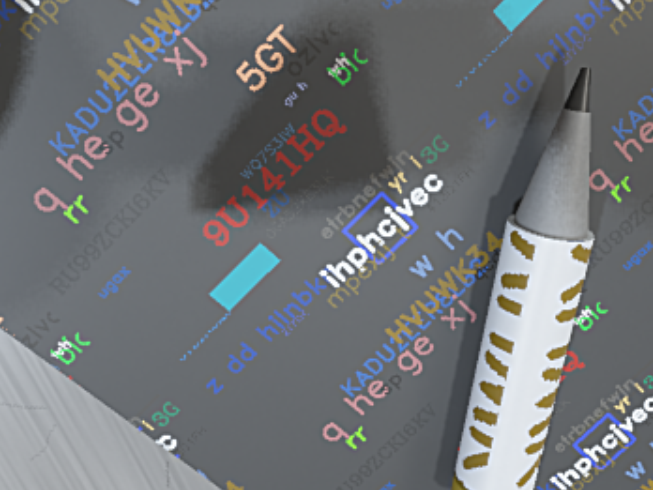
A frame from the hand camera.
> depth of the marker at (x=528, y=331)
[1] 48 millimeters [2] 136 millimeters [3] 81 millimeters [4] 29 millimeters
2
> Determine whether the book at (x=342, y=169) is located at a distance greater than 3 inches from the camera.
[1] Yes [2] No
1
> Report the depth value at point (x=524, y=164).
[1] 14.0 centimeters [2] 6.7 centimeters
1
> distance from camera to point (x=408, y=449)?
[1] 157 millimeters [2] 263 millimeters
1
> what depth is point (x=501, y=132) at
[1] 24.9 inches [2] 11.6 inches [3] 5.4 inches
3
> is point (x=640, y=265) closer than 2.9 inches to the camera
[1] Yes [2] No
2
